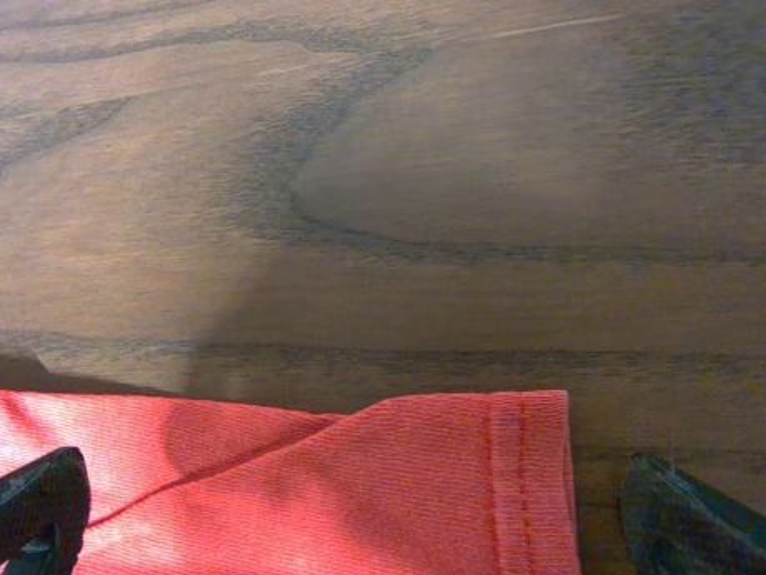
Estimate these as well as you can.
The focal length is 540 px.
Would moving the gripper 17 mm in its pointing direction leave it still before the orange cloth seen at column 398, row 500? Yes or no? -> no
